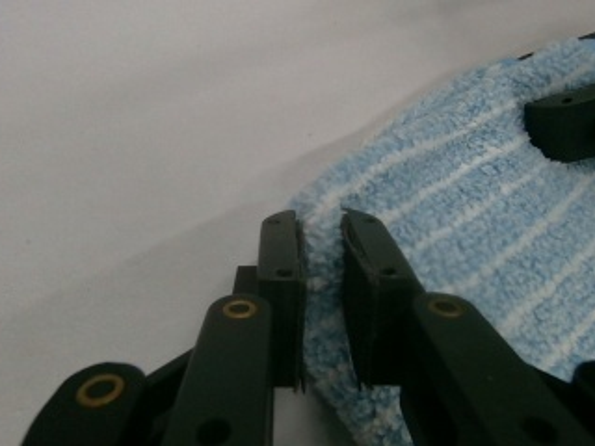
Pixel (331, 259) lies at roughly 96 mm from the camera.
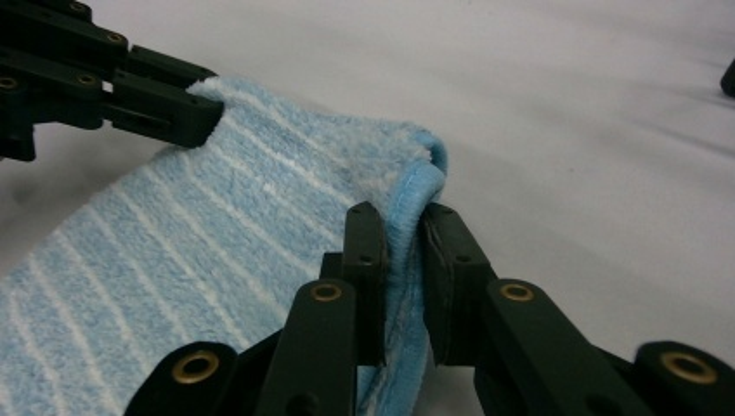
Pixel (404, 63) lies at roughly 186 mm from the camera.
